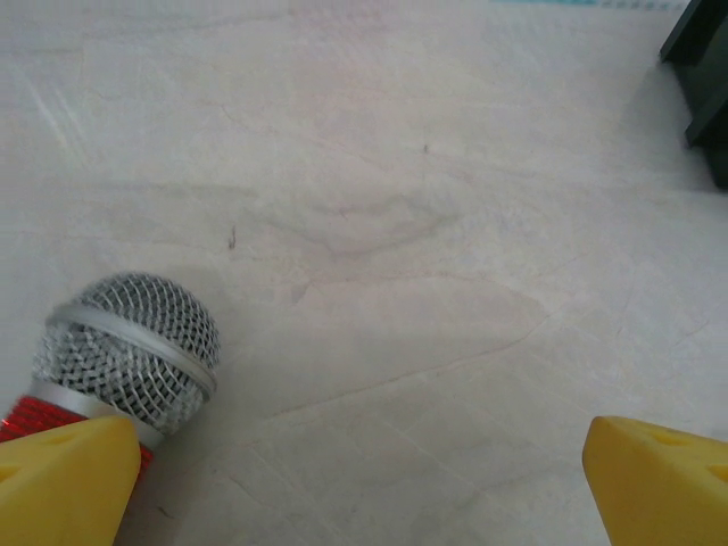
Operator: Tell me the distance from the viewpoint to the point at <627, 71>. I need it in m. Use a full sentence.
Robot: The distance between the lens and the point at <627, 71> is 0.295 m.
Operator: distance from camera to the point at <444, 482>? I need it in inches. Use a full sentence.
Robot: Seen from the camera, the point at <444, 482> lies at a depth of 5.7 in.
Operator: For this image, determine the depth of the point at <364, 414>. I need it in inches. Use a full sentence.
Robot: From the lens, the point at <364, 414> is about 6.2 in away.
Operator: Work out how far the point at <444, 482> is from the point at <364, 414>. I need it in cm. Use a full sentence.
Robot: The direct distance between the point at <444, 482> and the point at <364, 414> works out to 3.4 cm.
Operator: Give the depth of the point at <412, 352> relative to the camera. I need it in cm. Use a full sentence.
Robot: The z-distance from the camera to the point at <412, 352> is 17.1 cm.
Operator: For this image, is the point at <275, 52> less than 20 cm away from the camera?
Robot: no
